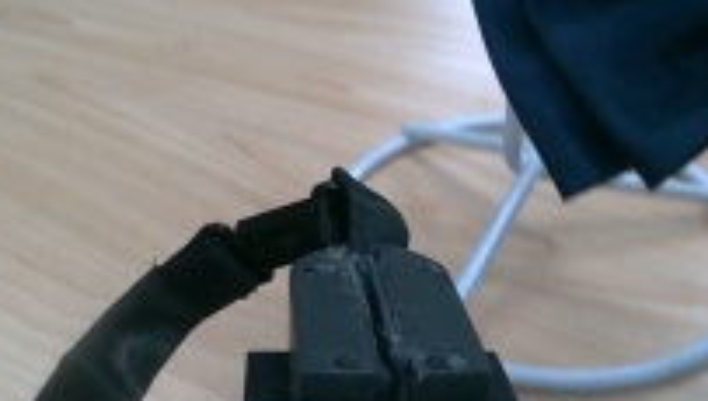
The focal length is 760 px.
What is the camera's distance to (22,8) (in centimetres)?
43.6

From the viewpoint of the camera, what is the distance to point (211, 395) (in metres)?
0.20

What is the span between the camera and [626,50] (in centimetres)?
12.5

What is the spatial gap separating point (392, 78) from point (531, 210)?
4.21 inches

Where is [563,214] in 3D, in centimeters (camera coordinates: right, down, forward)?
(6.9, 0.5, 25.9)

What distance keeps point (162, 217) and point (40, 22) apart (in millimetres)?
213

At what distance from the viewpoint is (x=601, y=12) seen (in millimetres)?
129

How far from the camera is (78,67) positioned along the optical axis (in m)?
0.37

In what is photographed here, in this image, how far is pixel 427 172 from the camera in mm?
282

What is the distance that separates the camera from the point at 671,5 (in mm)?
126

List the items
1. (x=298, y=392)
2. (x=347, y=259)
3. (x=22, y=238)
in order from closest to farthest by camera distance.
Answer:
1. (x=298, y=392)
2. (x=347, y=259)
3. (x=22, y=238)

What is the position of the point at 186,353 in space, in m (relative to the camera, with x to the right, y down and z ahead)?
(-0.048, 0.044, 0.212)

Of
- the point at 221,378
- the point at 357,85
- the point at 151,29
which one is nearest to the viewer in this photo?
the point at 221,378

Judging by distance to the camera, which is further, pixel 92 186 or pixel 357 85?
pixel 357 85

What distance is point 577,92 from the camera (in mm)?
124

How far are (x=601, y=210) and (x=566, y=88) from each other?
0.473 feet

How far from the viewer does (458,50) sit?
0.36 metres

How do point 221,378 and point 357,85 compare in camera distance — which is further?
point 357,85

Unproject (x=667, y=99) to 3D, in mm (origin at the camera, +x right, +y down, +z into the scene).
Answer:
(48, -15, 123)

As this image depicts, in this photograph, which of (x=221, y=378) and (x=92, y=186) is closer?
(x=221, y=378)

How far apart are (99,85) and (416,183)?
0.544 ft

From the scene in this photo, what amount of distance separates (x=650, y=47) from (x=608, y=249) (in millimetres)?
130

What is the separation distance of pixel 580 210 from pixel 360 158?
8.1 cm
